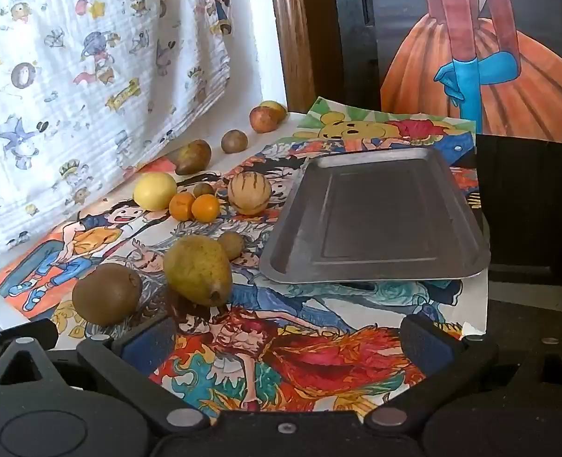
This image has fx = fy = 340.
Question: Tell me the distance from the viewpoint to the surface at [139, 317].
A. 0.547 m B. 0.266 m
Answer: B. 0.266 m

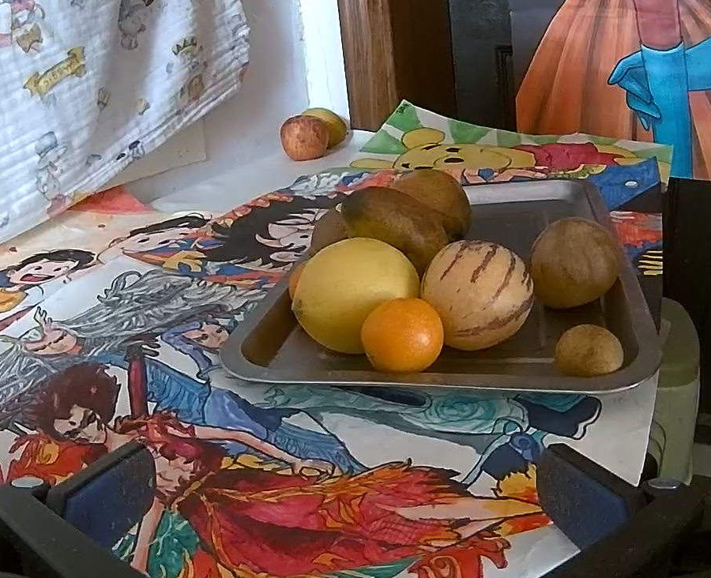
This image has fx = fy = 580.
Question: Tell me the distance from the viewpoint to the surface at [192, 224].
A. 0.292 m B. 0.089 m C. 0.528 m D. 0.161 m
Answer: C. 0.528 m

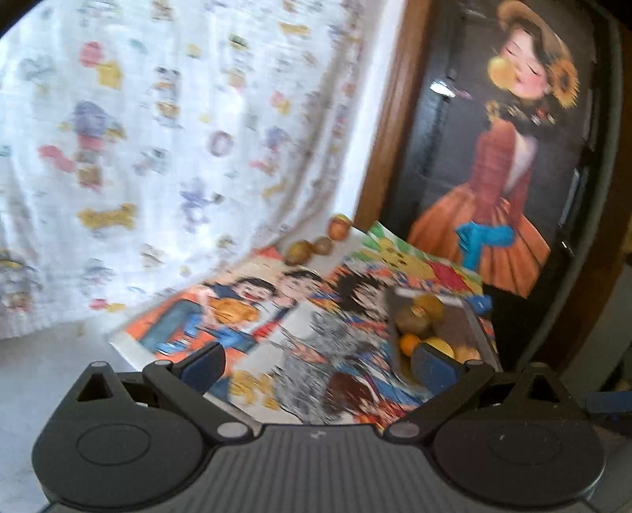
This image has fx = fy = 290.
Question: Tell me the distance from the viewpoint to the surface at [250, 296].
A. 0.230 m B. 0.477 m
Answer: B. 0.477 m

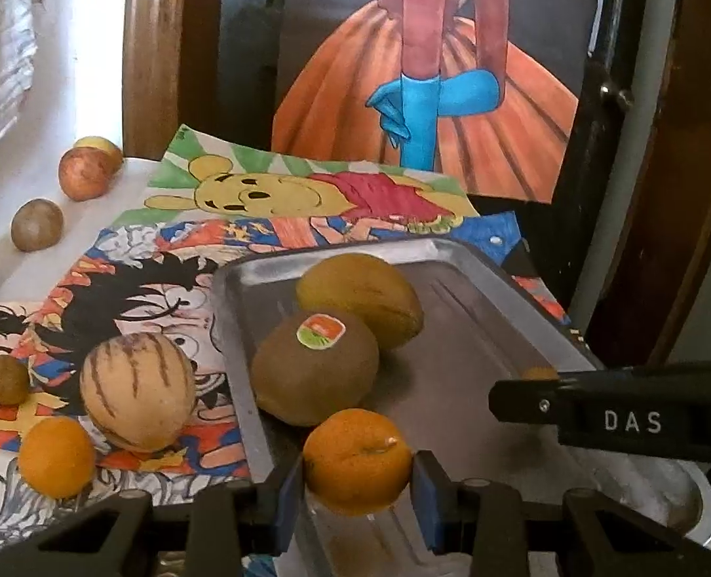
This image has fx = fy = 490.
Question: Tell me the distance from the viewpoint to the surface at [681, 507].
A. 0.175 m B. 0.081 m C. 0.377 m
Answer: A. 0.175 m

